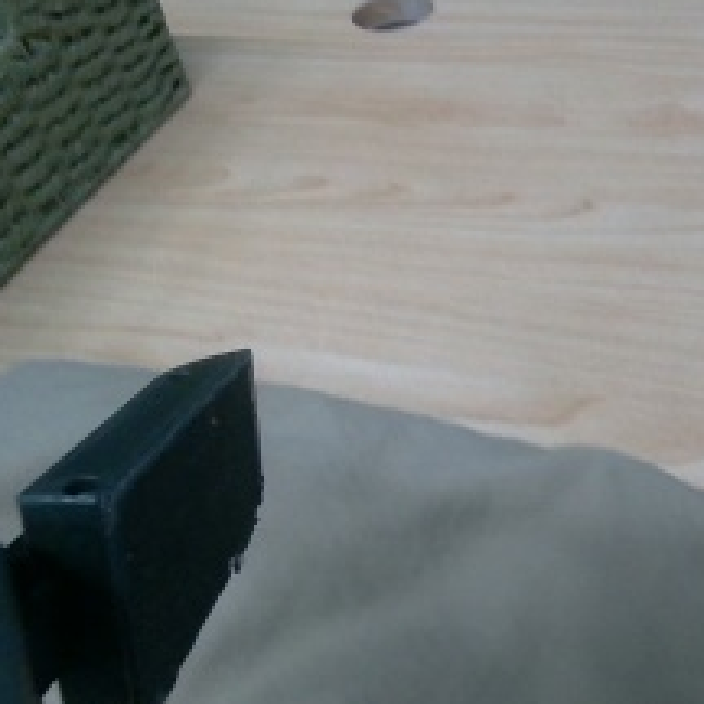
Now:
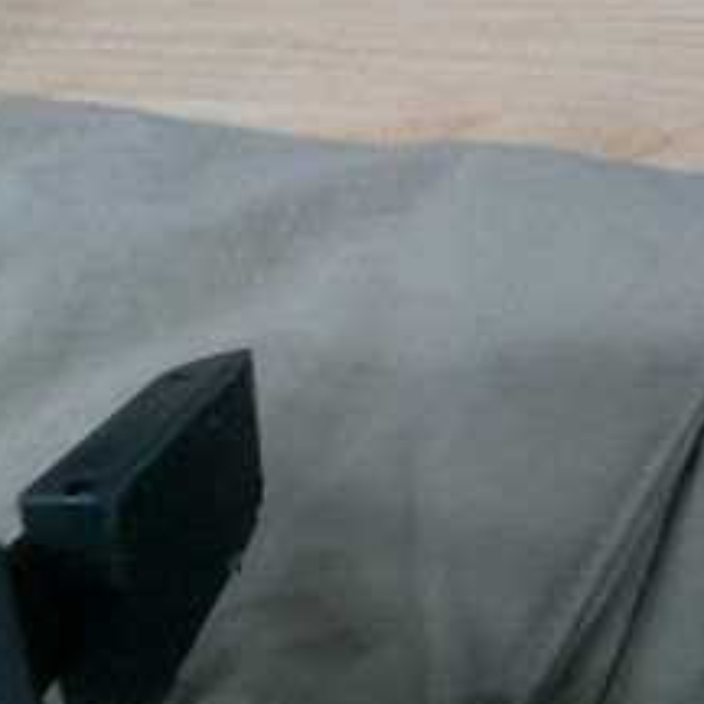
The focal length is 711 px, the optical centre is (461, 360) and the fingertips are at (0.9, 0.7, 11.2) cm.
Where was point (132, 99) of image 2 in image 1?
[291, 351]
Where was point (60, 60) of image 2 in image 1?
[227, 304]
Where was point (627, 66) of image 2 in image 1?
out of view
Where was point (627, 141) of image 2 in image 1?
out of view
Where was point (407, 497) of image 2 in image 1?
out of view
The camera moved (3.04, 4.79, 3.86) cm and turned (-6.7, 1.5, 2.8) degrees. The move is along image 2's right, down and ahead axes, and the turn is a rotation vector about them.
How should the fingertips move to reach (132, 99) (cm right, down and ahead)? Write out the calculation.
Match in image 1: (291, 351)
Lens distortion: small
With the camera's turn undone = (291, 351) rotated by (6.7, -1.5, -2.8) degrees = (267, 276)
Parallax in y = 276 - 99 = 177 px
Pixels from centre = 276 - 360 = -84 px
Depth = (focal length * move down - pixels from centre * move ahead) / parallax = (711 * 4.79 - (-84) * 3.86) / 177 = (3405.69 - (-324.24)) / 177 = 3729.93 / 177 = 21.1 cm
Right of the camera = (x - centre x) * depth / focal length = (132 - 461) * 21.1 / 711 = -9.8 cm
Down from the camera = (y - centre y) * depth / focal length = (99 - 360) * 21.1 / 711 = -7.7 cm
From the fingertips = (right, down, depth) - fingertips = (-9.8, -7.7, 21.1) - (0.9, 0.7, 11.2) = (-10.7, -8.4, 9.9) cm
Between the fingers? no
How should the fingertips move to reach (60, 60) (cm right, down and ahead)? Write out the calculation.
Match in image 1: (227, 304)
Lens distortion: small
With the camera's turn undone = (227, 304) rotated by (6.7, -1.5, -2.8) degrees = (198, 231)
Parallax in y = 231 - 60 = 171 px
Pixels from centre = 231 - 360 = -129 px
Depth = (focal length * move down - pixels from centre * move ahead) / parallax = (711 * 4.79 - (-129) * 3.86) / 171 = (3405.69 - (-497.94)) / 171 = 3903.63 / 171 = 22.8 cm
Right of the camera ~ -13.0 cm
Down from the camera ~ -9.8 cm
From the fingertips = (right, down, depth) - fingertips = (-13.0, -9.8, 22.8) - (0.9, 0.7, 11.2) = (-13.9, -10.5, 11.6) cm
Between the fingers? no
